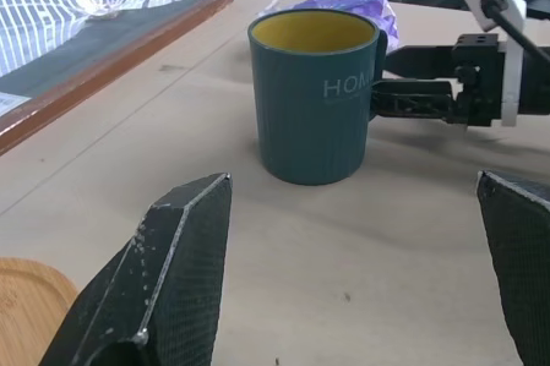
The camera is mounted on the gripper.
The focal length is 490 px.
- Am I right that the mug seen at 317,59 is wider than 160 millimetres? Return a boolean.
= false
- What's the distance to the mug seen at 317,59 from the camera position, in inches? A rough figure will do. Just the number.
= 11
